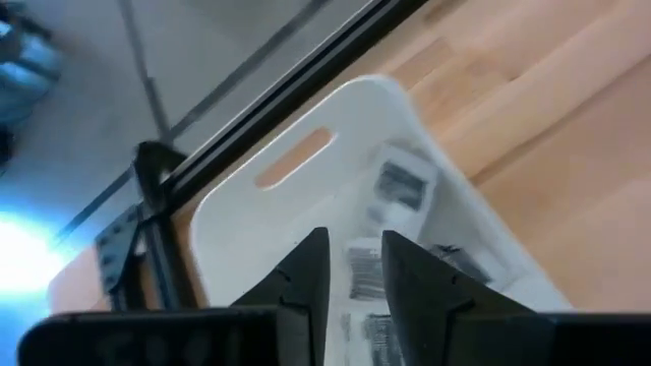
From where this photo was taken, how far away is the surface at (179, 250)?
It's 28.6cm away.
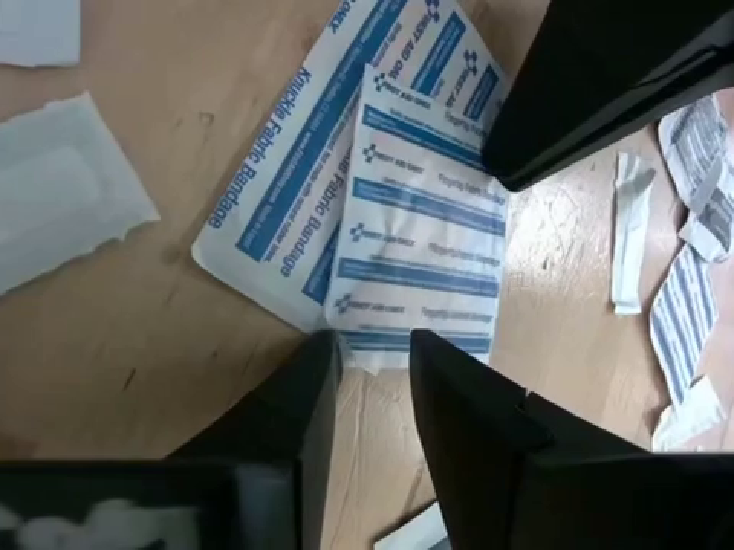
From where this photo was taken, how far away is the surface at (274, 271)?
It's 10.2cm away.
